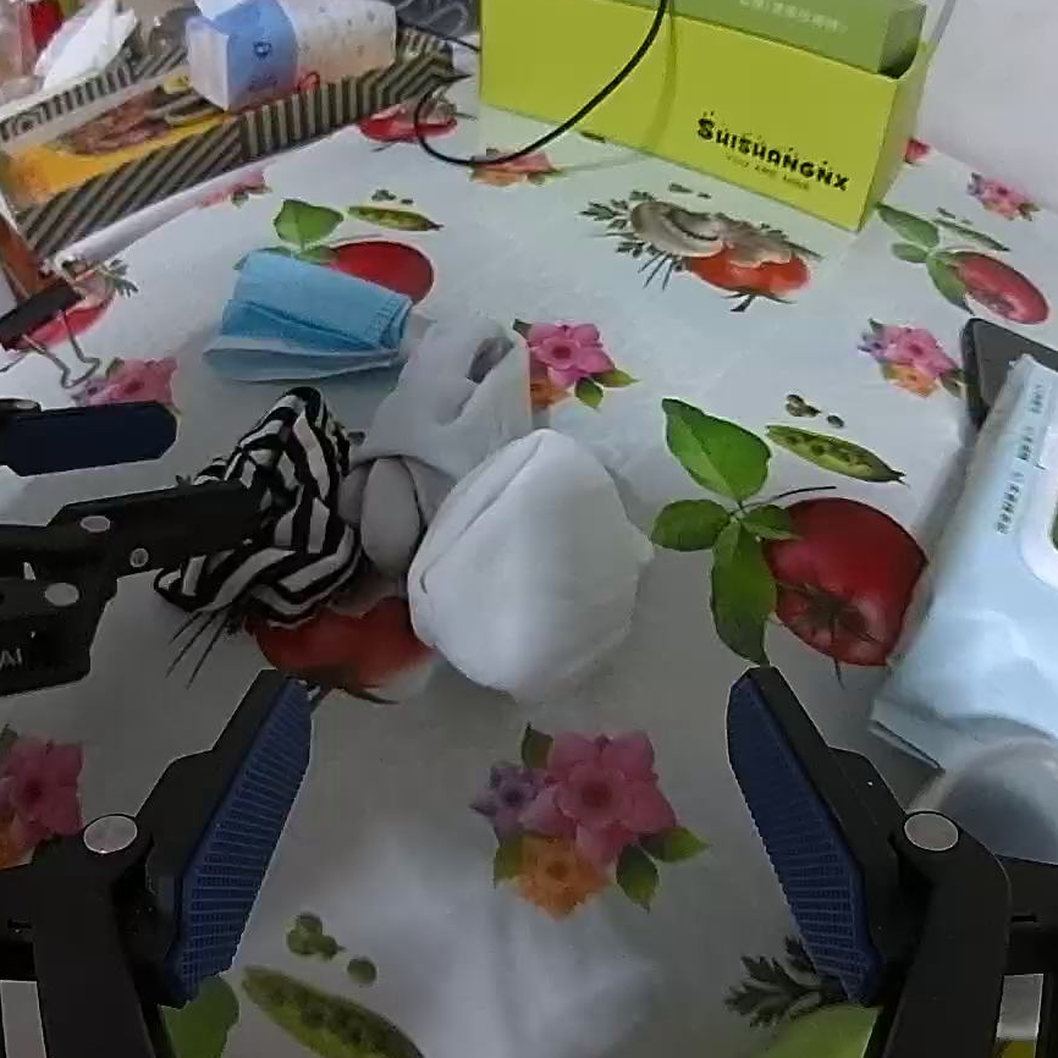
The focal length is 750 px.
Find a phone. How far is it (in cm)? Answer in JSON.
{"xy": [993, 346], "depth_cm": 29.9}
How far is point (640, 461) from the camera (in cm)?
26.6
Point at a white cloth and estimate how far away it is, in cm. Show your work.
Location: (525, 572)
Endpoints: (446, 656), (615, 487)
Apparent size = √((615 − 446)² + (656 − 487)²) = 239 px
Physical size ≈ 6.0 cm
Distance from the camera = focal length × physical size ÷ apparent size = 750 × 6.0 ÷ 239 = 18.8 cm
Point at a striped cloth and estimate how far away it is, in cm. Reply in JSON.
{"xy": [295, 451], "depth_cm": 22.2}
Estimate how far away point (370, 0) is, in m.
0.473
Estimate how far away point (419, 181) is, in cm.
39.7
